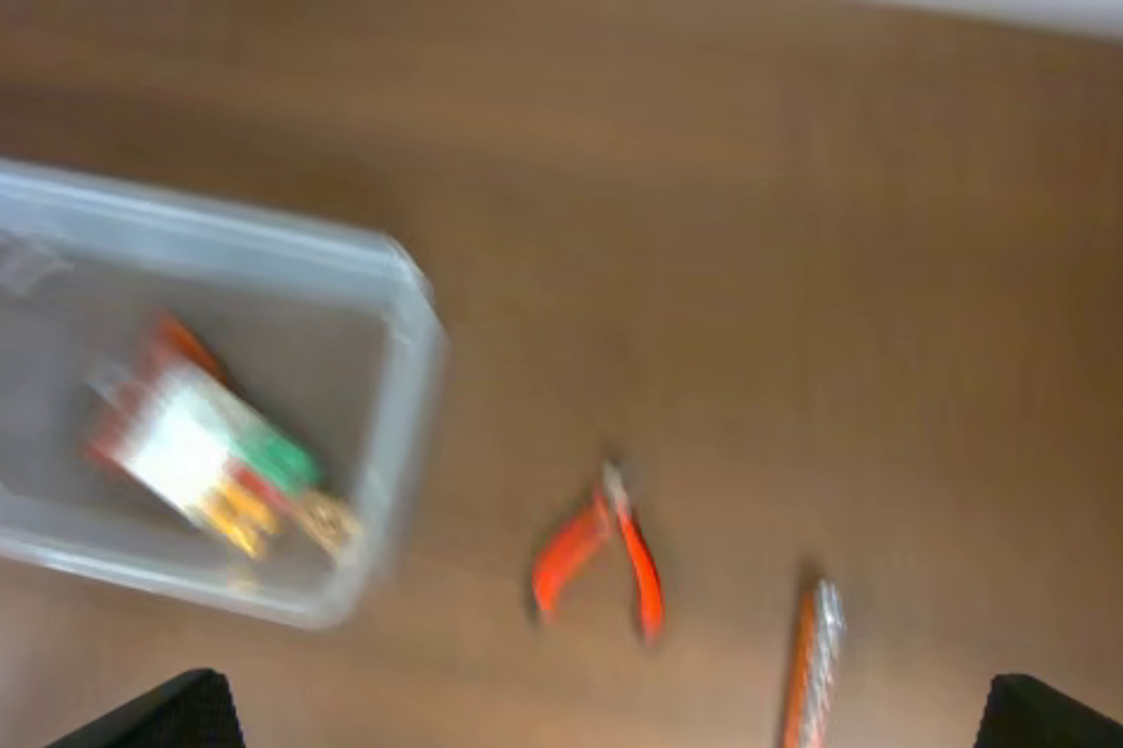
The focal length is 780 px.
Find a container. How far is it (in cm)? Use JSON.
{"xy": [65, 251], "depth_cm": 49.4}
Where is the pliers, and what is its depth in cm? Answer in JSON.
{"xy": [604, 513], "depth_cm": 46.3}
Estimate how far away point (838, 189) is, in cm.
48.8
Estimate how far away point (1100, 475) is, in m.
0.460
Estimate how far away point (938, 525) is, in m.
0.459
